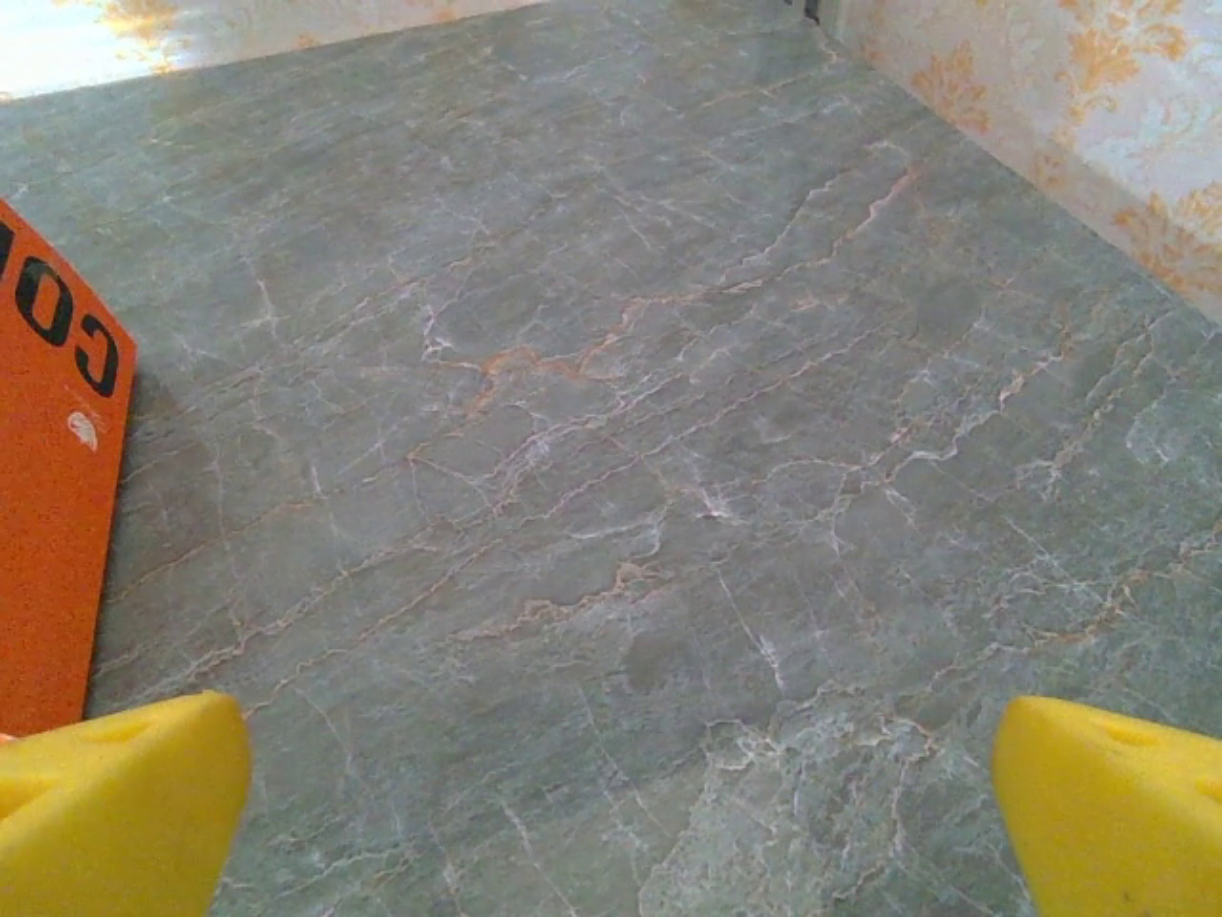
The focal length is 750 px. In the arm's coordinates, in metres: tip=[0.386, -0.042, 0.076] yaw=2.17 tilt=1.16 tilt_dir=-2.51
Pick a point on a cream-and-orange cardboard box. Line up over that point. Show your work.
Cream-and-orange cardboard box: at (69, 358)
Going straight down, the gripper lands at: (643, 849)
Offset right in the image ≈ -0.142 m
Offset up in the image ≈ 0.106 m
Image right, in the arm's axes = (cos(yaw), sin(yaw)) = (cos(2.17), sin(2.17)) = (-0.564, 0.826)
Image up, in the arm's axes = (-sin(yaw), cos(yaw)) = (-0.826, -0.564)
Move = offset right × image right + offset up × image up = -0.142 × (-0.564, 0.826) + 0.106 × (-0.826, -0.564) = (-0.007, -0.177) m
New position = tip + move = (0.386, -0.042) + (-0.007, -0.177) = (0.379, -0.219) m
Distance to move = √((-0.007)² + (-0.177)²) = 0.177 m
Lined up to begin with (within 0.02 m)? 0.177 ≥ 0.02, so no
